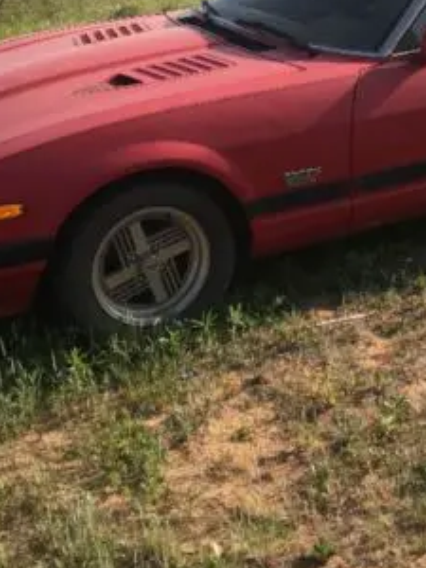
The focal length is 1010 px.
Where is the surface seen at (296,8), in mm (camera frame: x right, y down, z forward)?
(368, -1225, 4404)

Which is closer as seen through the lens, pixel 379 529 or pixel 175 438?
pixel 379 529

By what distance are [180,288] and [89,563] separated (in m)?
1.34

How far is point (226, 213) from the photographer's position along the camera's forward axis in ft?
12.5

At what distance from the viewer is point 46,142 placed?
3.40 meters

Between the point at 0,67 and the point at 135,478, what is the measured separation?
1940 mm

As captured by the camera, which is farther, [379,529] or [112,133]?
[112,133]

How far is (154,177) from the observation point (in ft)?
11.7

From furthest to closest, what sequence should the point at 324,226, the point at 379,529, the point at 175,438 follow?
the point at 324,226 → the point at 175,438 → the point at 379,529

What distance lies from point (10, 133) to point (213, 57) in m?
0.94

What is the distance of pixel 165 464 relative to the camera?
3131 mm

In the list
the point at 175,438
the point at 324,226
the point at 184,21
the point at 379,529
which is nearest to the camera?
the point at 379,529

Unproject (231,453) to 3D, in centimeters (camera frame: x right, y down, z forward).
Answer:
(6, 52, 317)

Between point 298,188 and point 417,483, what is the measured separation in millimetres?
1318

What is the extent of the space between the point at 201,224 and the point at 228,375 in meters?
0.56

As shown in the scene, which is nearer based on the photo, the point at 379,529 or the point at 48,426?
the point at 379,529

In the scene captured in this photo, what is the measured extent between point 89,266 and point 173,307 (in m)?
0.42

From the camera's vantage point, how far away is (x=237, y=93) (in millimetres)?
3671

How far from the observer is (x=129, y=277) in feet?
12.2

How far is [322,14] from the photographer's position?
4.29 meters

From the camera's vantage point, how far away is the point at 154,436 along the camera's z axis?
128 inches

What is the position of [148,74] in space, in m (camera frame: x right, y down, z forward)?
(-0.25, -0.80, 3.82)

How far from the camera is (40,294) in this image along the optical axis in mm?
3738
